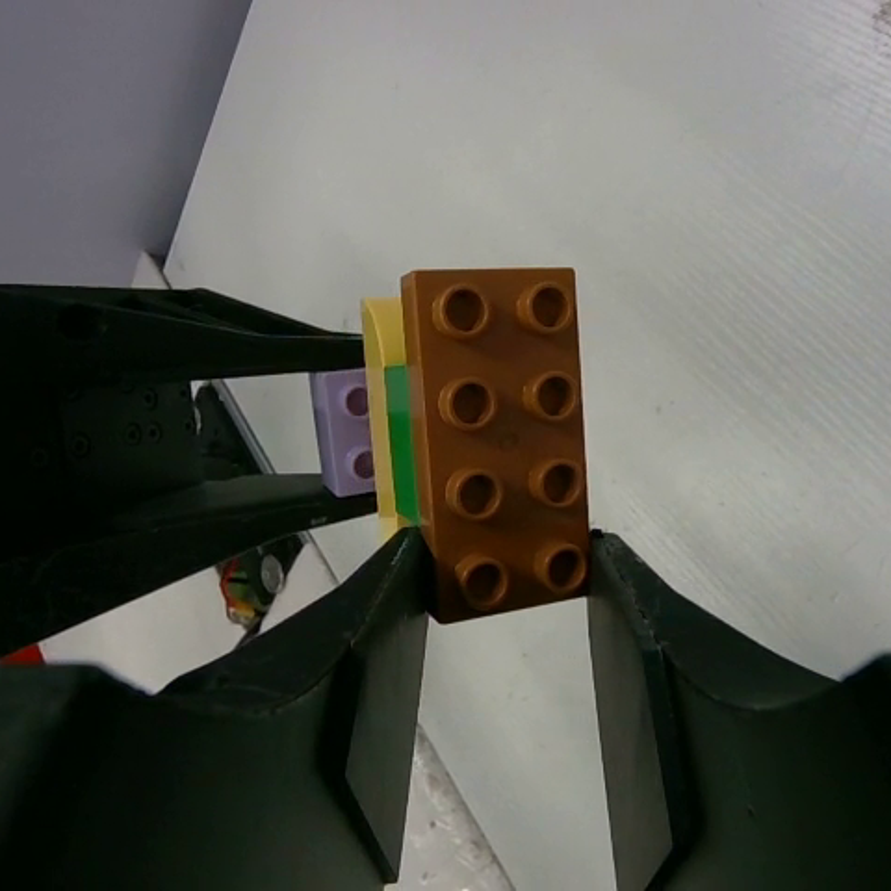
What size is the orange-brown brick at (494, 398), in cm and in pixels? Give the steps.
Real size ≈ 6.1 cm
Endpoints: (487, 269), (507, 610)
Apparent size = √((507 − 487)² + (610 − 269)²) = 342 px
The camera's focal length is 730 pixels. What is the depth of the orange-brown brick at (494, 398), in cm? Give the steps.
Distance from the camera = focal length × real size ÷ apparent size = 730 × 6.1 ÷ 342 = 13.0 cm
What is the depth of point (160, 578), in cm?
17.4
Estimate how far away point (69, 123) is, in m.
0.600
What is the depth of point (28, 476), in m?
0.172
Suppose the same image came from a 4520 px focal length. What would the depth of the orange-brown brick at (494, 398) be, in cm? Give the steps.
Distance from the camera = focal length × real size ÷ apparent size = 4520 × 6.1 ÷ 342 = 80.6 cm
